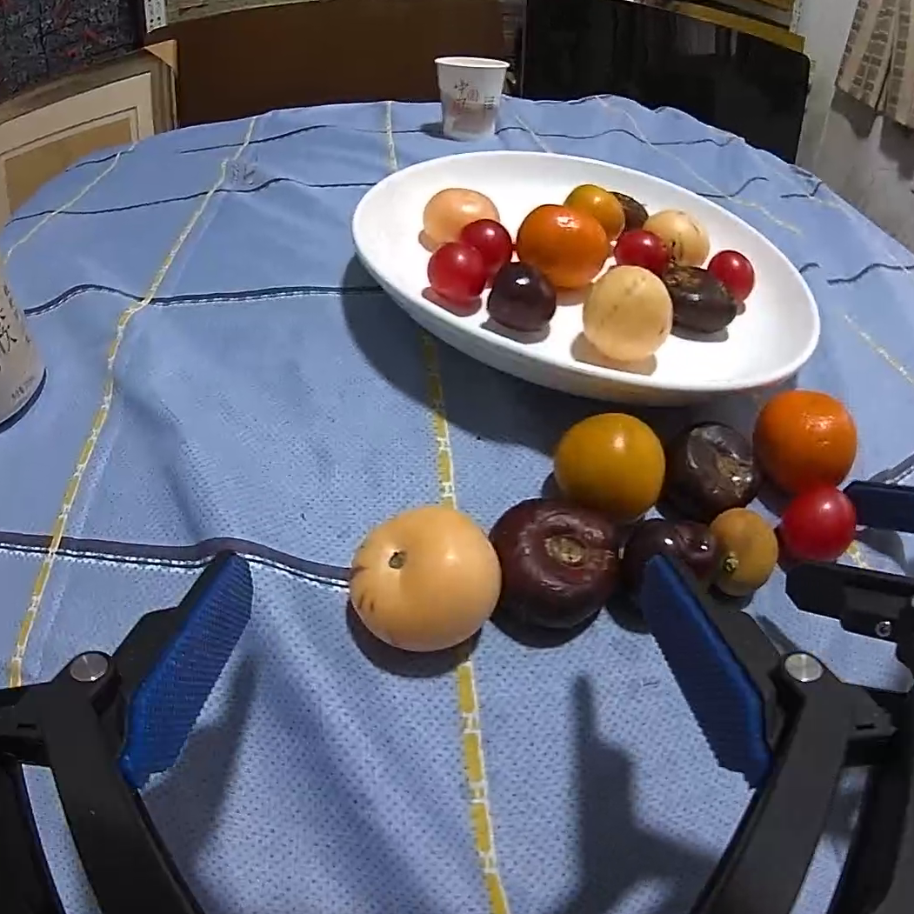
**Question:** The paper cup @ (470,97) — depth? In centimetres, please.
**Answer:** 46 centimetres

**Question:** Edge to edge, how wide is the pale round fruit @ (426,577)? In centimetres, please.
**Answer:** 4 centimetres

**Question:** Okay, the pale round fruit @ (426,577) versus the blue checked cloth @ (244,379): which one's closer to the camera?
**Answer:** The pale round fruit

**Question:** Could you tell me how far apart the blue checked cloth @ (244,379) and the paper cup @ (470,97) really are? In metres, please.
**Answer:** 0.39 metres

